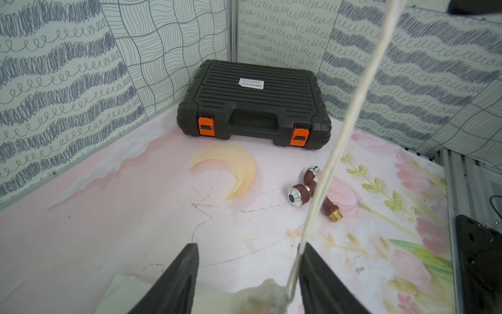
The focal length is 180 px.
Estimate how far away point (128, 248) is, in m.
0.30
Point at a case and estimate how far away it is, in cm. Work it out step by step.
Position in the image: (258, 101)
Opposite edges: (184, 95), (326, 112)
Size in the image = √((326 − 184)² + (112 − 95)²) = 143 px
Physical size ≈ 35.3 cm
Depth = focal length × physical size ÷ size in the image = 180 × 35.3 ÷ 143 = 44.4 cm
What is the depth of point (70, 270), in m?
0.27
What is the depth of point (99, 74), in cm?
38.3
